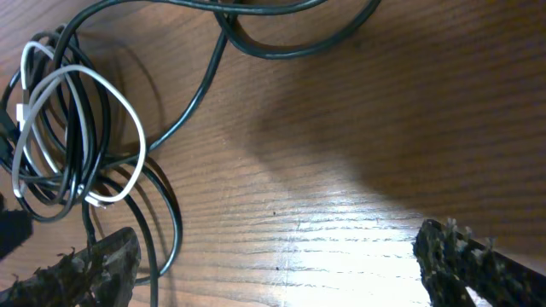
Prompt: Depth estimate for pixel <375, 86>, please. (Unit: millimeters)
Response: 119 millimeters

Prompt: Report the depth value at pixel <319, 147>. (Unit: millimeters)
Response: 132 millimeters

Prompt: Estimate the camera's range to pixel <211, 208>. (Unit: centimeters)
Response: 16.2 centimeters

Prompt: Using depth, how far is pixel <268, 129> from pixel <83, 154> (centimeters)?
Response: 12.6 centimeters

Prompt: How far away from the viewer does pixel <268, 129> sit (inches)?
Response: 5.6 inches

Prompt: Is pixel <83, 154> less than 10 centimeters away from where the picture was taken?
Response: No

